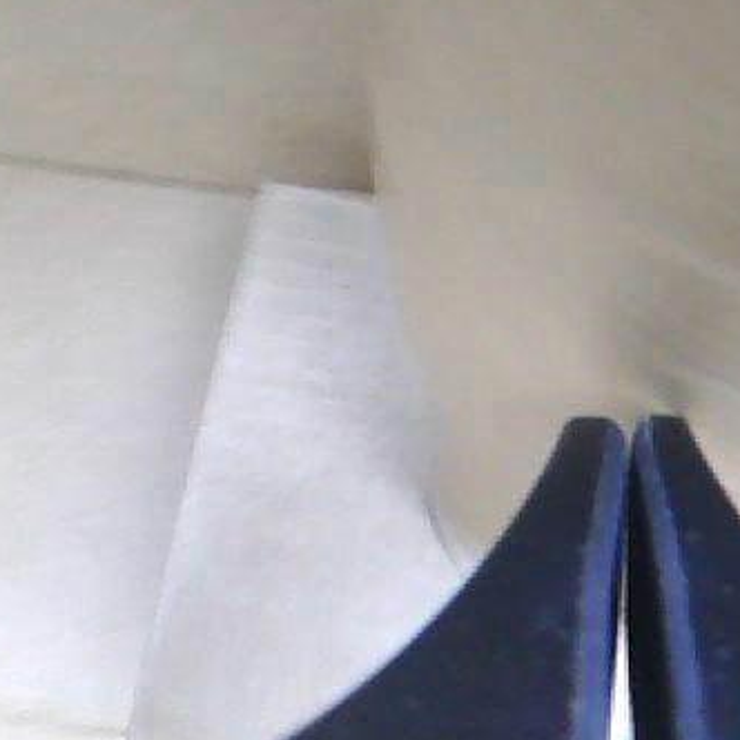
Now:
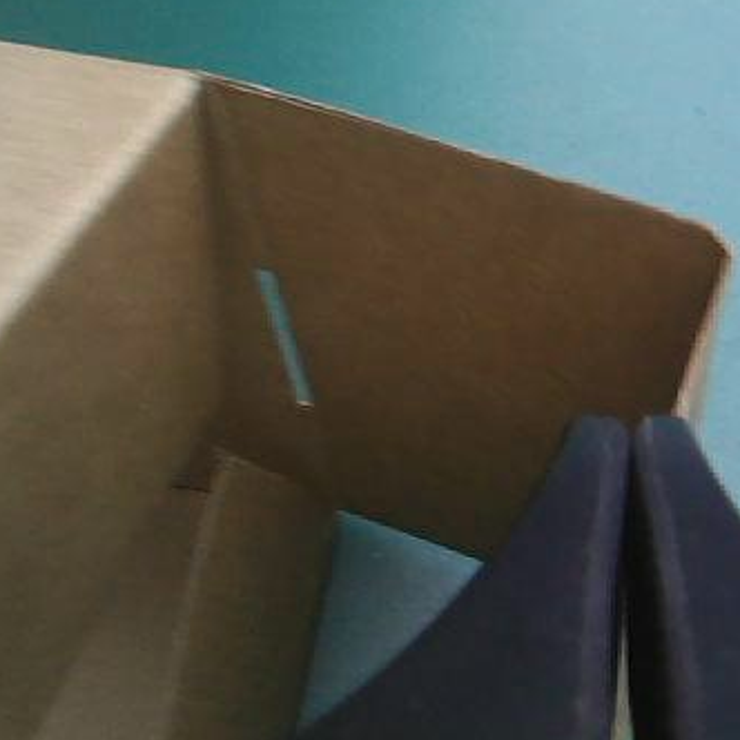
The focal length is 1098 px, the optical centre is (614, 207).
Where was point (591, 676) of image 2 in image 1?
on the gripper
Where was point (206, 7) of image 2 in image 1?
out of view
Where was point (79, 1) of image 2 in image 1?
out of view
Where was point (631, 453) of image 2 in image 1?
on the gripper
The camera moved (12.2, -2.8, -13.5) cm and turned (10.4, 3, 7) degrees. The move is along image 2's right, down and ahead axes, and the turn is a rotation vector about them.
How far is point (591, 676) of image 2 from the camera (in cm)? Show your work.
In image 1: it moves with the camera, so can't triangulate
Depth ≈ 7.2 cm
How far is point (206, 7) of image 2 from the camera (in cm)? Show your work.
In image 1: out of view, so can't triangulate
Depth ≈ 45.3 cm
